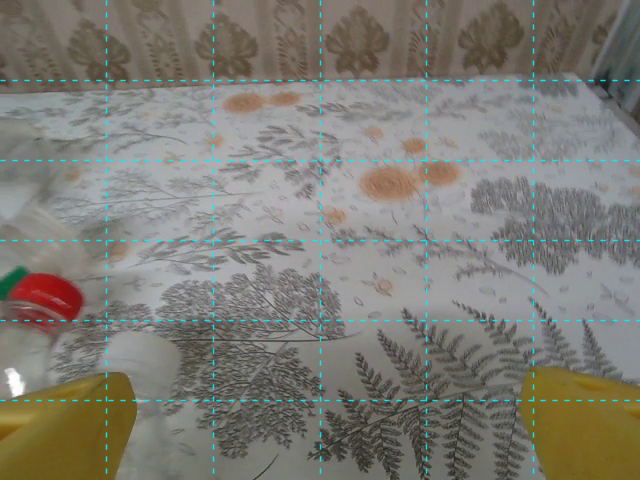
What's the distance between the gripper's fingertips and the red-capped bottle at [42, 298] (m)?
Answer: 0.159 m.
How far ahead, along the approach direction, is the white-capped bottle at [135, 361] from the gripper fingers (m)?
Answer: 0.056 m.
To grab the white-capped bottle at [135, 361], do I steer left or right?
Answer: Left.
